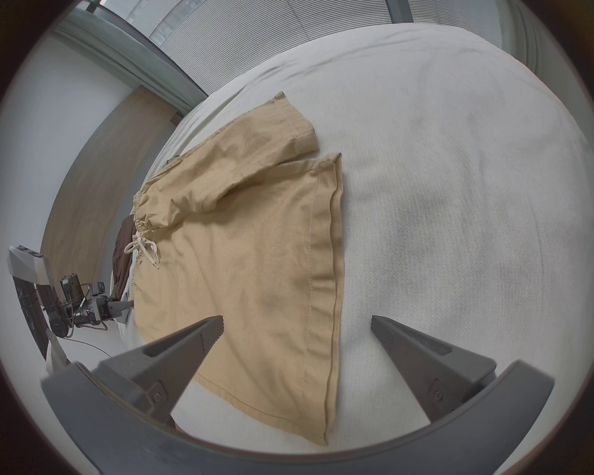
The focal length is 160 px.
Straight-line distance, the surface at (298, 140) to the surface at (166, 202): 0.314 meters.
The z-distance from the camera to the surface at (391, 355) is 0.066 meters.
Of the surface at (432, 318) and the surface at (166, 202), the lower depth value goes to the surface at (432, 318).
The distance between the camera and the surface at (322, 294) comes out to 0.114 meters.
The camera is separated from the surface at (406, 253) by 0.094 meters.
When the surface at (298, 140) and the surface at (286, 291) are compared by camera distance, the farther is the surface at (298, 140).
The distance from the surface at (406, 253) to the surface at (286, 291) is 0.095 meters.
